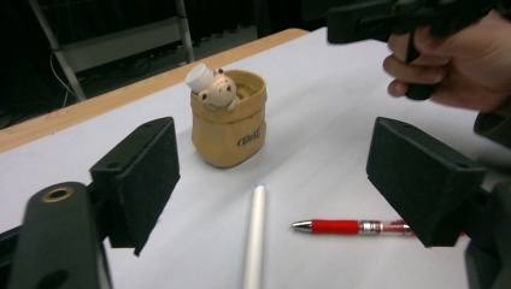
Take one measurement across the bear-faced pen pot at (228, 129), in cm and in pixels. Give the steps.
Actual size ≈ 7.3 cm
Edges: (193, 118), (264, 118)
Size in the image = 264 - 193 = 71 px
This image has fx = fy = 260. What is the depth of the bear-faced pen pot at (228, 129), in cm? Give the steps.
Distance from the camera = focal length · actual size / size in the image = 260 · 7.3 / 71 = 26.7 cm
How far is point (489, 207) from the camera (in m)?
0.065
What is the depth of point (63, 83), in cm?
151.1
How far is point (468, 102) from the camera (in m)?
0.251
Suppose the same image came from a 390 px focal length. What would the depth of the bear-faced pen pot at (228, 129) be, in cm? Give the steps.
Distance from the camera = focal length · actual size / size in the image = 390 · 7.3 / 71 = 40.1 cm
